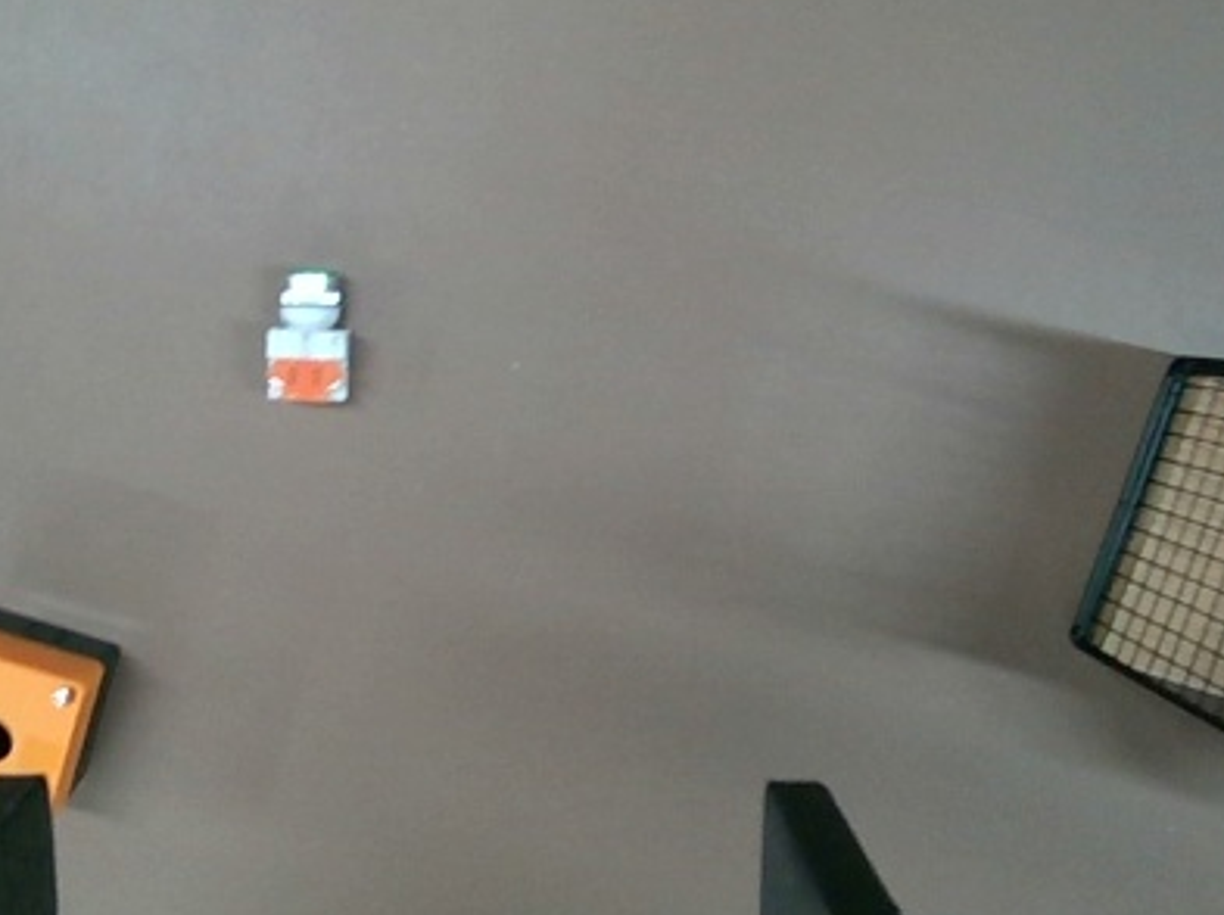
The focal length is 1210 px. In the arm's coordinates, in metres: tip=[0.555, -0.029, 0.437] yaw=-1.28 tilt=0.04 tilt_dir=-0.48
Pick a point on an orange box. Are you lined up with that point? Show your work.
Orange box: pixel (14, 698)
Where the gripper would land: (439, 466)
Offset right in the image ~ -0.196 m
Offset up in the image ~ -0.096 m
Image right, in the arm's axes = (cos(yaw), sin(yaw)) = (cos(-1.28), sin(-1.28)) = (0.287, -0.958)
Image up, in the arm's axes = (-sin(yaw), cos(yaw)) = (0.958, 0.287)
Move = offset right * image right + offset up * image up = -0.196 * (0.287, -0.958) + (-0.096) * (0.958, 0.287) = (-0.148, 0.160) m
Target = tip + move = (0.555, -0.029) + (-0.148, 0.160) = (0.407, 0.131) m
Distance to move = sqrt((-0.148)**2 + 0.160**2) = 0.218 m
Lined up (within 0.02 m)? 0.218 >= 0.02, so no
